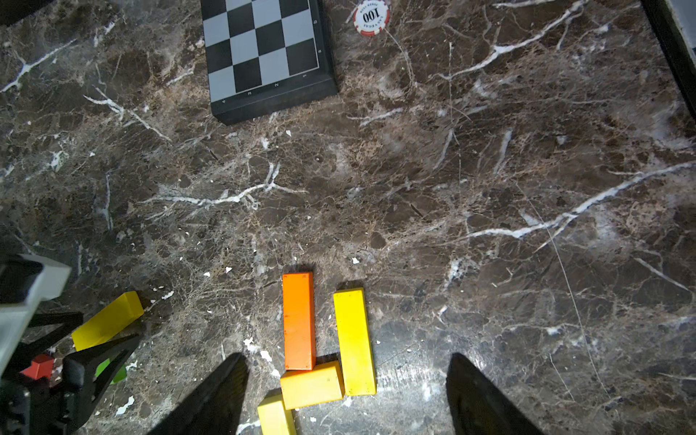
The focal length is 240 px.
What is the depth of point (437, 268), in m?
0.24
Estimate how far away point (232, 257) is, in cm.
28.4
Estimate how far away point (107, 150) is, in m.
0.33
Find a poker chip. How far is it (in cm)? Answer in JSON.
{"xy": [371, 16], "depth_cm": 27.7}
